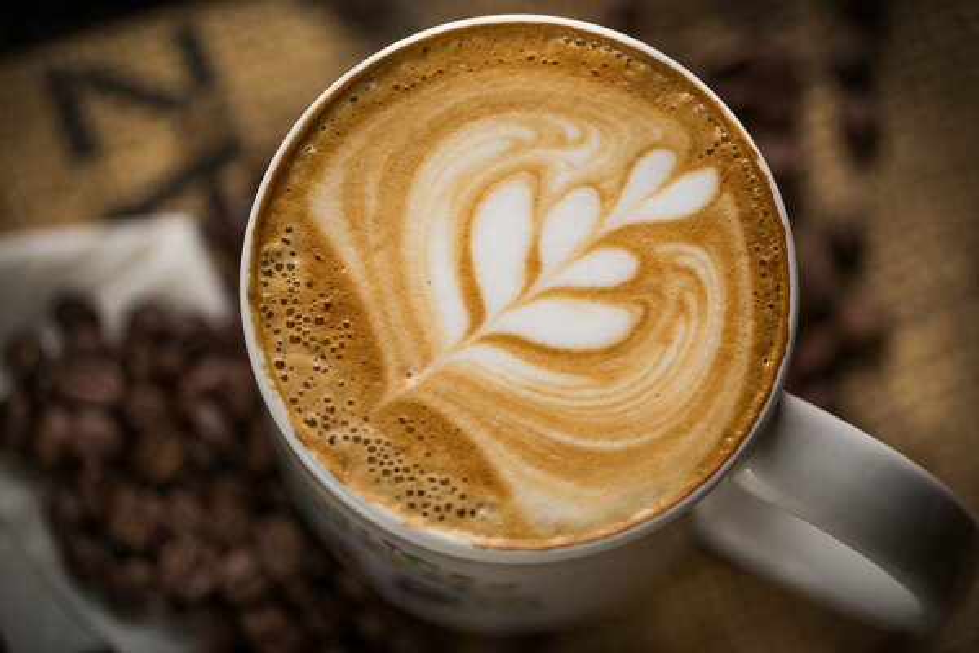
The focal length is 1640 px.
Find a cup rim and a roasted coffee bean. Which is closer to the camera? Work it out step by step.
Cup rim: pixel (439, 537), depth ≈ 22.3 cm
Roasted coffee bean: pixel (88, 381), depth ≈ 29.2 cm
Compare the depths: 22.3 < 29.2
Answer: cup rim
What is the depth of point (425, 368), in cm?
22.8
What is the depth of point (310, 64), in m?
0.32
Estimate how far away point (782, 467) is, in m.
0.23
